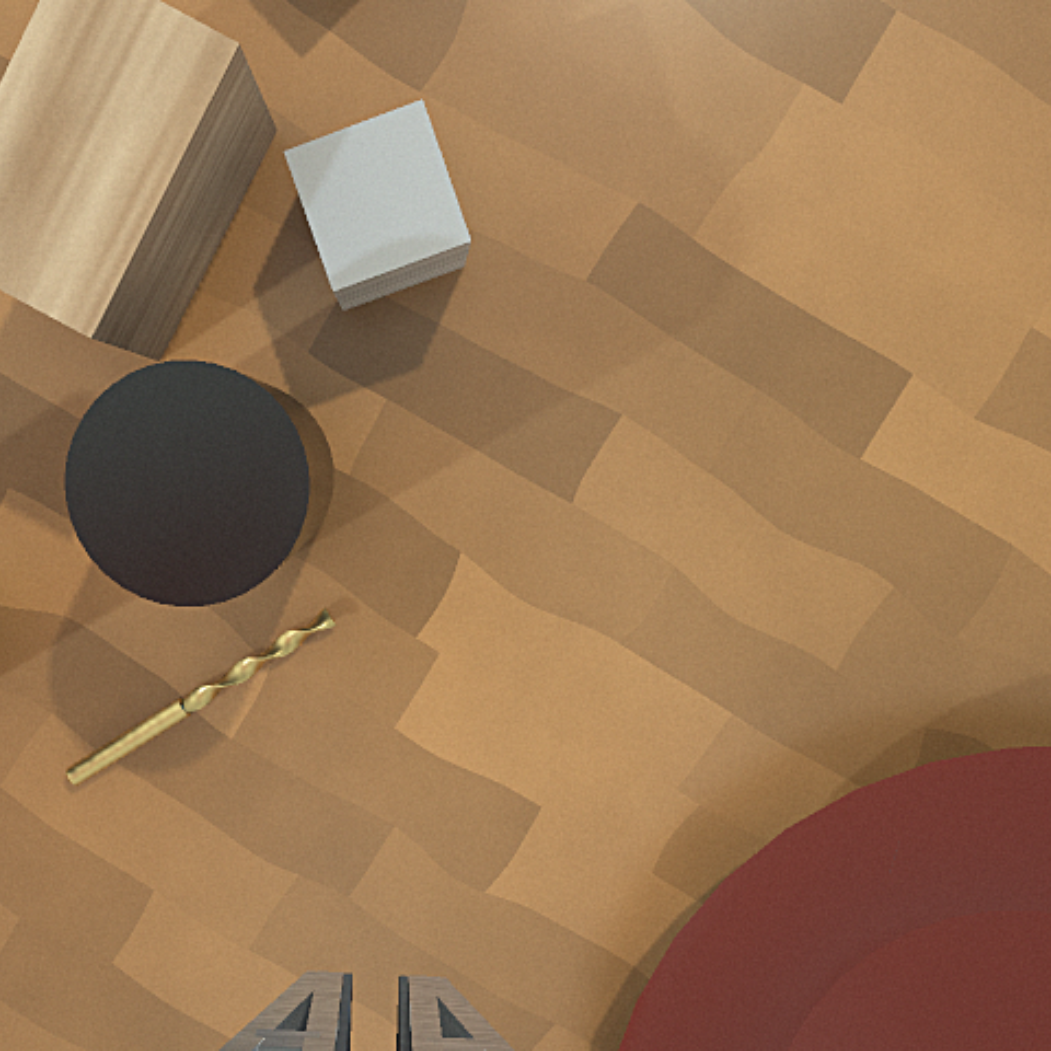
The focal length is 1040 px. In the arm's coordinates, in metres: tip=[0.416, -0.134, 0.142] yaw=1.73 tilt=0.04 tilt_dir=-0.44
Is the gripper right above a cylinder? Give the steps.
Cylinder: pixel (195, 482)
Going straight down, the gripper lands at: (391, 786)
Error right in the image ~ -0.032 m
Error up in the image ~ 0.064 m
Image right, in the arm's axes = (cos(yaw), sin(yaw)) = (cos(1.73), sin(1.73)) = (-0.159, 0.987)
Image up, in the arm's axes = (-sin(yaw), cos(yaw)) = (-0.987, -0.159)
Move = error right * image right + error up * image up = -0.032 * (-0.159, 0.987) + 0.064 * (-0.987, -0.159) = (-0.058, -0.042) m
Target = tip + move = (0.416, -0.134) + (-0.058, -0.042) = (0.358, -0.176) m
Distance to move = sqrt((-0.058)**2 + (-0.042)**2) = 0.072 m
Lined up (within 0.02 m)? 0.072 >= 0.02, so no
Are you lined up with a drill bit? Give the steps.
Drill bit: pixel (191, 703)
Going straight down, the gripper lands at: (391, 786)
Error right in the image ~ -0.042 m
Error up in the image ~ 0.016 m
Image right, in the arm's axes = (cos(yaw), sin(yaw)) = (cos(1.73), sin(1.73)) = (-0.159, 0.987)
Image up, in the arm's axes = (-sin(yaw), cos(yaw)) = (-0.987, -0.159)
Move = error right * image right + error up * image up = -0.042 * (-0.159, 0.987) + 0.016 * (-0.987, -0.159) = (-0.009, -0.044) m
Target = tip + move = (0.416, -0.134) + (-0.009, -0.044) = (0.407, -0.178) m
Distance to move = sqrt((-0.009)**2 + (-0.044)**2) = 0.045 m
Lined up (within 0.02 m)? 0.045 >= 0.02, so no
